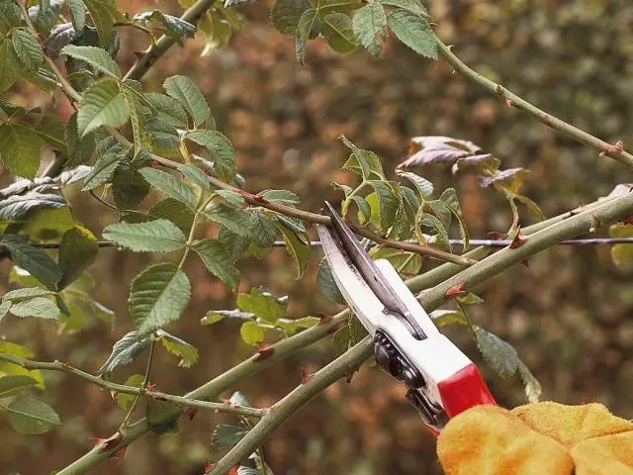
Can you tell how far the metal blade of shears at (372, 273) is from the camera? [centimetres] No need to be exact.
~71 cm

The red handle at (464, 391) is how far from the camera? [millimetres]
~648 mm

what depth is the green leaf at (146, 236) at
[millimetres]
~653 mm

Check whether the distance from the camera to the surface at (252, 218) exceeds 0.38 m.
yes

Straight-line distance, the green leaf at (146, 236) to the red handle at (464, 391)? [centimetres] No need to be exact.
~16 cm

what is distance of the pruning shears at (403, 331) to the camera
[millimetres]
~680 mm

